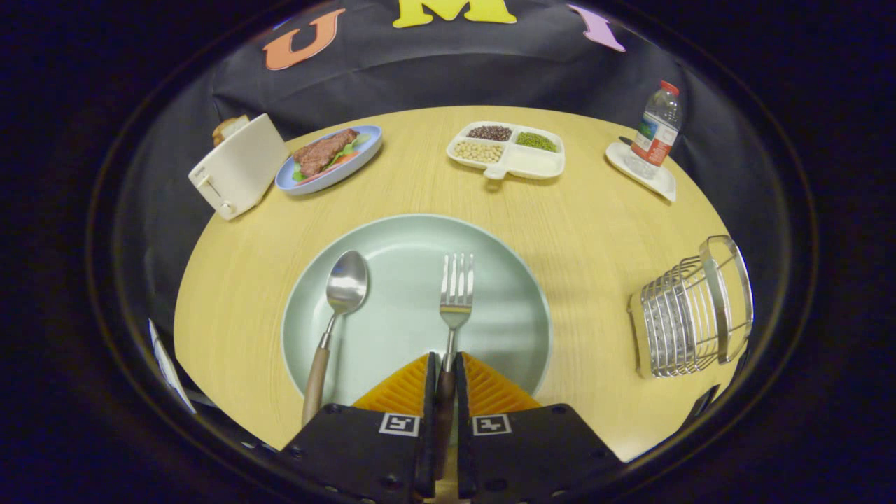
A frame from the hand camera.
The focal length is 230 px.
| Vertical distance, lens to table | 166 mm. |
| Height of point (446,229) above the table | 19 mm. |
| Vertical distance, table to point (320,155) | 30 mm. |
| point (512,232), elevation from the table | 0 mm. |
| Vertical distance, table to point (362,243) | 17 mm. |
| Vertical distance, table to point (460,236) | 17 mm. |
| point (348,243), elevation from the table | 23 mm. |
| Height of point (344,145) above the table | 20 mm. |
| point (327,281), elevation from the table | 16 mm. |
